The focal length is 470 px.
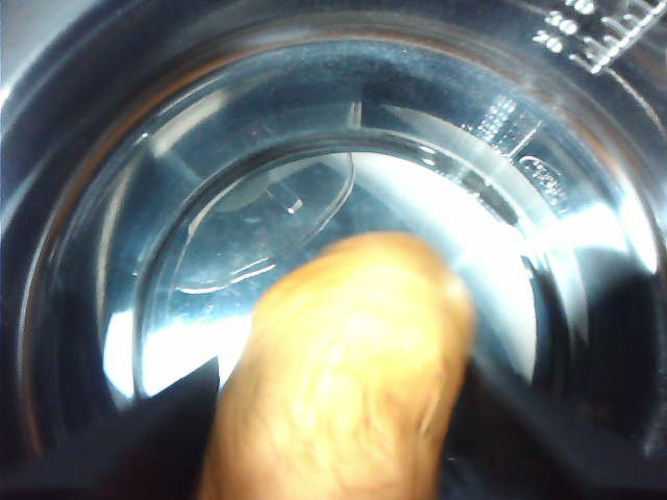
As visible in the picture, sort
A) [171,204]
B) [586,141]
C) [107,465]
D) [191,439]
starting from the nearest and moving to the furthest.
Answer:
[107,465] → [191,439] → [586,141] → [171,204]

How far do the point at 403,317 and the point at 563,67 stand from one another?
0.247 feet

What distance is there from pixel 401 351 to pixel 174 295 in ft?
0.315

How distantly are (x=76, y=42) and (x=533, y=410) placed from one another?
0.416ft

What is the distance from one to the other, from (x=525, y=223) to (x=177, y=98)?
0.111m

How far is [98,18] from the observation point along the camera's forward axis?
107 mm

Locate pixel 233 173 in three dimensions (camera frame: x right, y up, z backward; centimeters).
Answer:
(-3.5, 2.5, -15.3)

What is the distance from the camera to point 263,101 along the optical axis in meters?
0.142

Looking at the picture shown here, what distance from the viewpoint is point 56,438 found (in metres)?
0.138

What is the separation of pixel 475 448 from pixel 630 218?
7.2 centimetres

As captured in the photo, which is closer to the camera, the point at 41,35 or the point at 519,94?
the point at 41,35

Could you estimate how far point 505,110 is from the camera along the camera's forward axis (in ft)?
0.439

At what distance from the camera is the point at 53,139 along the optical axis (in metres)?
0.124

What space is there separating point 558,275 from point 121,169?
0.136 metres

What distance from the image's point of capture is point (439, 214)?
5.96 inches

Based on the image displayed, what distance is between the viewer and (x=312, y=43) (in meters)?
0.131

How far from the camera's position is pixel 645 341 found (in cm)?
13.0

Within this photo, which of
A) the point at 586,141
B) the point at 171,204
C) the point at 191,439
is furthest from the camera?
the point at 171,204

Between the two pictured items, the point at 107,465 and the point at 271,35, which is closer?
the point at 107,465

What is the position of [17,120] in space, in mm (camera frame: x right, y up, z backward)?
(-78, 31, -113)

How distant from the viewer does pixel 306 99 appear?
143 mm

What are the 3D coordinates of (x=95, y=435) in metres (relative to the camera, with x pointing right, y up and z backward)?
(-0.042, -0.032, -0.081)

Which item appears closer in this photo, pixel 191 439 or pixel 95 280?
pixel 191 439
